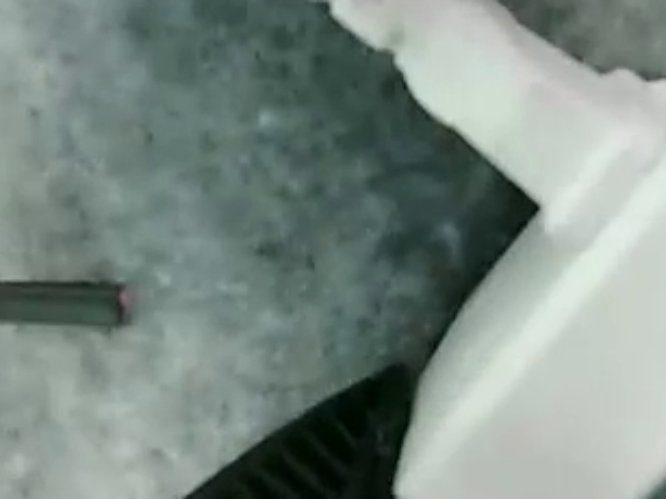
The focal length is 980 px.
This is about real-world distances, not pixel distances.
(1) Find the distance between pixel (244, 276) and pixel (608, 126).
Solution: About 6.3 cm
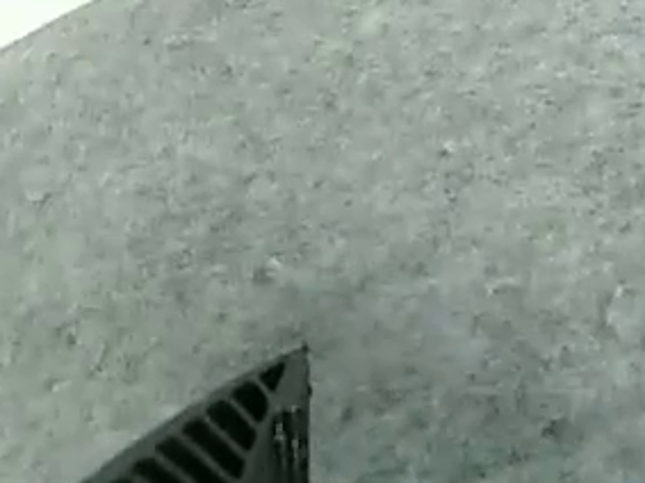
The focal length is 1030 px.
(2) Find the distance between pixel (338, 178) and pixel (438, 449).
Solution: About 10.3 cm
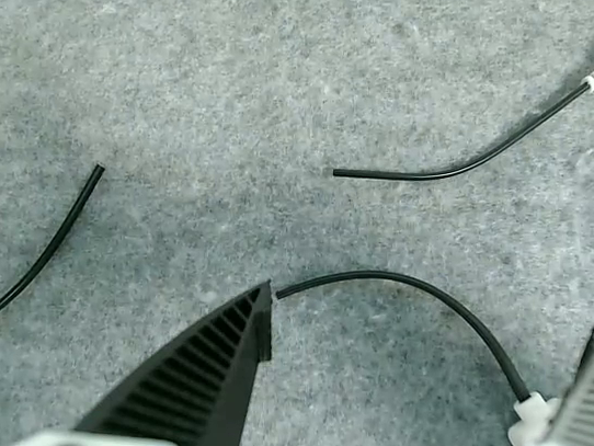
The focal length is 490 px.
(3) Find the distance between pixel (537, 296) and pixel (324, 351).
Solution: About 9.3 cm
